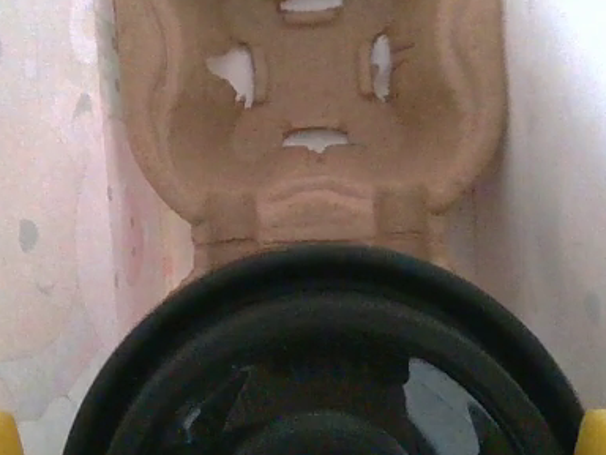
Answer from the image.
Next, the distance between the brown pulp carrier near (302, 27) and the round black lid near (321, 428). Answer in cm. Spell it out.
fifteen centimetres

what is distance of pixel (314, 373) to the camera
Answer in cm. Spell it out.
ten centimetres

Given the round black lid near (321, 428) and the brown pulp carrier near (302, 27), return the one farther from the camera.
the brown pulp carrier

